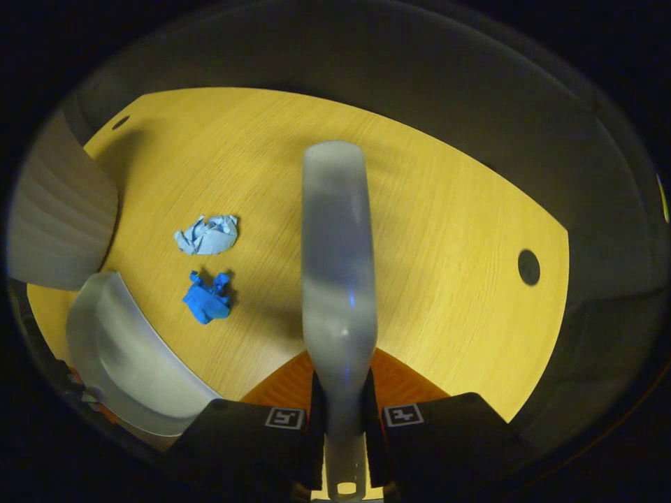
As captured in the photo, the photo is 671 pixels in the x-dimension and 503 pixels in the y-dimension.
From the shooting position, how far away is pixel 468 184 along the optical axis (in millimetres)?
298

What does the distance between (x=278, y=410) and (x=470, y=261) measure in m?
0.292

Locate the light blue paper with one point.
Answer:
[208, 234]

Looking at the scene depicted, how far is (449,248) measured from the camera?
0.875ft

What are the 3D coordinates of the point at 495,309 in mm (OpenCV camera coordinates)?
(227, 91, 249)

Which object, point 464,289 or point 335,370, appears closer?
point 335,370

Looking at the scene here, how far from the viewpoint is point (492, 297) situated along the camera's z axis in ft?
0.830

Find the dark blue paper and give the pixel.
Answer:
(207,299)

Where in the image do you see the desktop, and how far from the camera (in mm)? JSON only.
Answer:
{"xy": [446, 209], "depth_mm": 281}

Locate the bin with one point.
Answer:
[57, 216]

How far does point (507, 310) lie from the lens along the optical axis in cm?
24.9

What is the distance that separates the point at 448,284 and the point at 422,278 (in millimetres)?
39

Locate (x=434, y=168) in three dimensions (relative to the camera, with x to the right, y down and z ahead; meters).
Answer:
(0.152, -0.145, 0.299)

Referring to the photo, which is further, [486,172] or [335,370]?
[486,172]

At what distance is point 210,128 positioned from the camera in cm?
28.4

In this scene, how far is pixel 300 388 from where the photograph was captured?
0.272ft

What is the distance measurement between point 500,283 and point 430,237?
0.457 ft

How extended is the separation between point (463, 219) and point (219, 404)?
1.111 ft

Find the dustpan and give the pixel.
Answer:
[124, 362]

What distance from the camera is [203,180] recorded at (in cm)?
26.7

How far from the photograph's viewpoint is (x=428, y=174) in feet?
0.966
